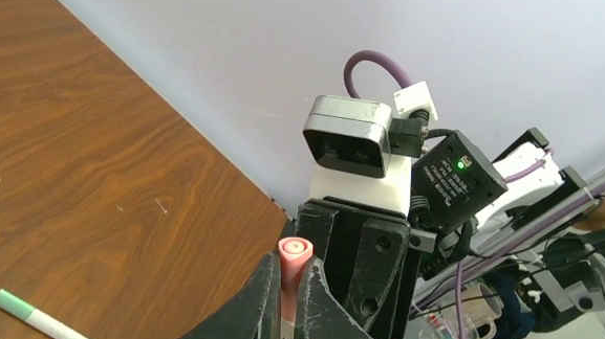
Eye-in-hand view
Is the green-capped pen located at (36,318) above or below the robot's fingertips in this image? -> below
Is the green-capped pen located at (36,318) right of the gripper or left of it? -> left
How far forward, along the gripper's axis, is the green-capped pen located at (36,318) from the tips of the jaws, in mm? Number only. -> 70
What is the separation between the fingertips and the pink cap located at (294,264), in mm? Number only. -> 13
